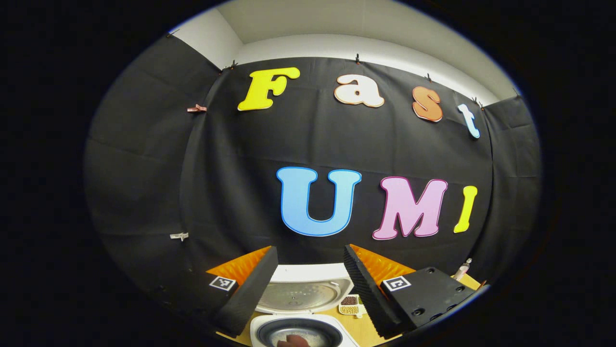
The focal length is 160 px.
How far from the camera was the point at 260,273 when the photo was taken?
90mm

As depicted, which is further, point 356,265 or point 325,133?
point 325,133

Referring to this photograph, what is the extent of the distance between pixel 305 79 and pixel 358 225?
78.7 cm

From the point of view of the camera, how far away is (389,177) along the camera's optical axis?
1.760 feet

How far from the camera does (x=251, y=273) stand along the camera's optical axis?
8.7 cm

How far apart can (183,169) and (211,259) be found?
1.733 ft

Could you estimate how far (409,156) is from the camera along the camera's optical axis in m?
0.534

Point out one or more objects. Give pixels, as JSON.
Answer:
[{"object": "rice cooker", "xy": [298, 332]}]

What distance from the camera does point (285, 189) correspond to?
1.873ft

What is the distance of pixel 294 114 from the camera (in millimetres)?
598

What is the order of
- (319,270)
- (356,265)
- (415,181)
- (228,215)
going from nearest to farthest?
(356,265) < (319,270) < (415,181) < (228,215)

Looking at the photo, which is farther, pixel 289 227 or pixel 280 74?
pixel 280 74

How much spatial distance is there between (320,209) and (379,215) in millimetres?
233

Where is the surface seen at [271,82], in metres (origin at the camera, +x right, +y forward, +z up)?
(-0.180, 0.630, 0.539)

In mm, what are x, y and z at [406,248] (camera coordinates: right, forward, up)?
(423, 486, -348)

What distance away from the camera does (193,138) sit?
0.602m

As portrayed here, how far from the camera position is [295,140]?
0.586 metres

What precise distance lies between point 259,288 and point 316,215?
48.1 centimetres
